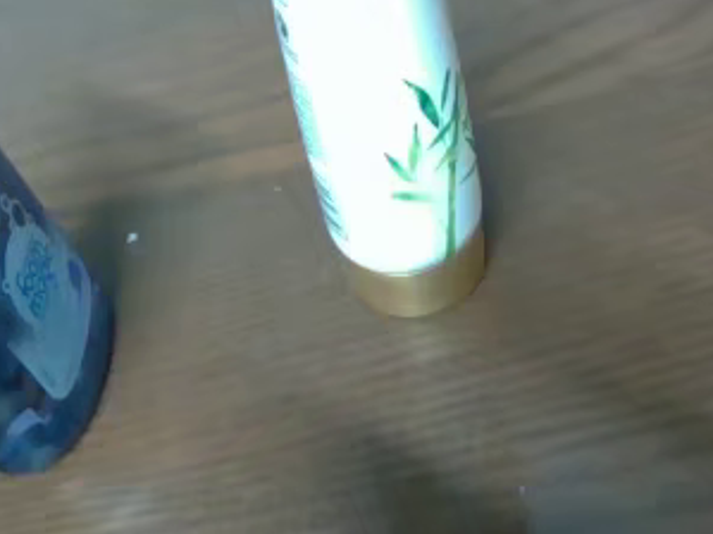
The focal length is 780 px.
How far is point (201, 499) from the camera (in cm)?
23.1
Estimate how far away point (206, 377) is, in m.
0.257
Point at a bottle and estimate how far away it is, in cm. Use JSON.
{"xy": [363, 29], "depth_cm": 17.2}
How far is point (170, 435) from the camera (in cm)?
24.7
